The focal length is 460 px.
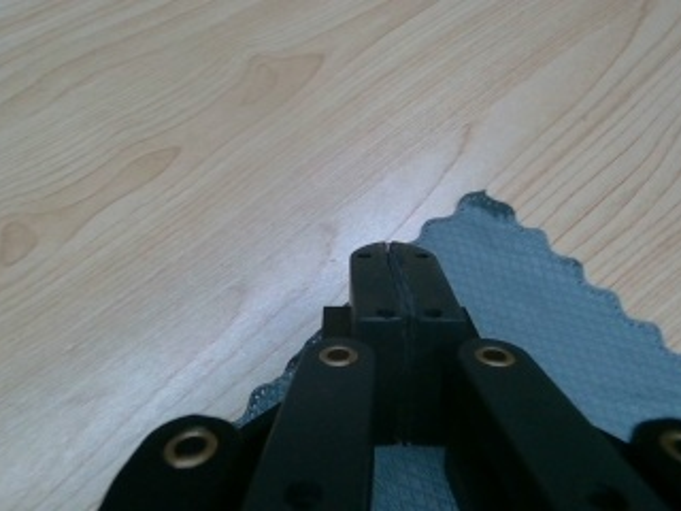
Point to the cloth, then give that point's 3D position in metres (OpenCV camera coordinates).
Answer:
(554, 309), at (0.055, 0.014, 0.119)

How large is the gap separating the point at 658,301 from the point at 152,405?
0.148 metres

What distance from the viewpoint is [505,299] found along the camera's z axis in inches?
4.78

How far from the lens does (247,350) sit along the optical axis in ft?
0.426

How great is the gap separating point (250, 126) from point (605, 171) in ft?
0.409

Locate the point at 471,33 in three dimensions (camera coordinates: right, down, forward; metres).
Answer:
(0.053, -0.091, 0.187)

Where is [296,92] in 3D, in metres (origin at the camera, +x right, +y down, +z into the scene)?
(-0.016, -0.061, 0.173)

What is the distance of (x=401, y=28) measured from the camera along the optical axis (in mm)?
188

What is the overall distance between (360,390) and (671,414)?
7.6 cm

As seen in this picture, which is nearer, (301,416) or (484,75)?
(301,416)

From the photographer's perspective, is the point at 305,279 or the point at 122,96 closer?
the point at 305,279

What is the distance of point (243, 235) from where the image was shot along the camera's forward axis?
0.146 m

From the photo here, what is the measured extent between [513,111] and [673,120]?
59 millimetres

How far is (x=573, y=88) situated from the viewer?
0.572ft

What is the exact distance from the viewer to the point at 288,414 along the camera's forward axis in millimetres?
61

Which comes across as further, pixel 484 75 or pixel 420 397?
pixel 484 75

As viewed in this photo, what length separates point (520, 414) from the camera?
0.060m

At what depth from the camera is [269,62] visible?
7.05 inches
